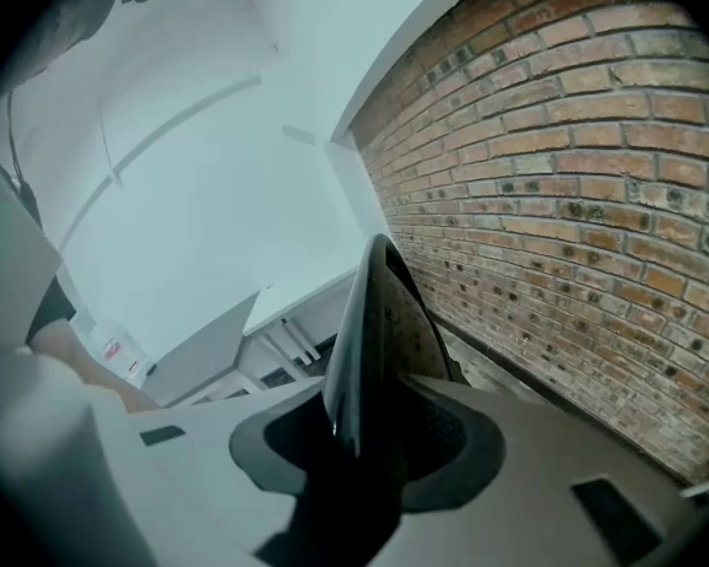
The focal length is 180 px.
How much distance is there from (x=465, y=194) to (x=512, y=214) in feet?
0.59

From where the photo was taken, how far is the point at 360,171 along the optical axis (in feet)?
3.48

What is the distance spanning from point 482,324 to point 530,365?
29.9cm

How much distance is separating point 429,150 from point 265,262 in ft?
3.52

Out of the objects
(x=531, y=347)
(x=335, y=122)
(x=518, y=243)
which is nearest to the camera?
(x=518, y=243)

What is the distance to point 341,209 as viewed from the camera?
1138mm

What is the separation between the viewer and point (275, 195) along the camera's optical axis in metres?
1.03

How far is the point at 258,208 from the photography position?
3.363 feet

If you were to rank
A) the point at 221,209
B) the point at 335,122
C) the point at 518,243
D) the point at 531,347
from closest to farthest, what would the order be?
1. the point at 518,243
2. the point at 531,347
3. the point at 335,122
4. the point at 221,209

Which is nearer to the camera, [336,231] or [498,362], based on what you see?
[498,362]

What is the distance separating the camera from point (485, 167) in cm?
41.9

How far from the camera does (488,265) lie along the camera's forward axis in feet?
1.97

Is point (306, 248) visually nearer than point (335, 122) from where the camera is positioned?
No

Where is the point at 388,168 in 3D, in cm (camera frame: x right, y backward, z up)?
(16.8, -86.1, 59.9)

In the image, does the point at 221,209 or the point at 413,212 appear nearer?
the point at 413,212

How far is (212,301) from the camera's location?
109.6 centimetres

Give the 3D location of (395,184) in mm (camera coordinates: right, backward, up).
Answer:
(209, -883, 518)

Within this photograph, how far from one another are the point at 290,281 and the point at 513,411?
1.09 meters

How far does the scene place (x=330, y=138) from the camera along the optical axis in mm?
895

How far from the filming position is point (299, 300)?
78.5 cm

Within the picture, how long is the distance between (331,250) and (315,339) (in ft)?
2.41

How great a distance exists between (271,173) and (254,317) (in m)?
0.84

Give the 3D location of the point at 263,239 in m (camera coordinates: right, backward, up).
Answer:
(-0.572, -1.086, 0.270)
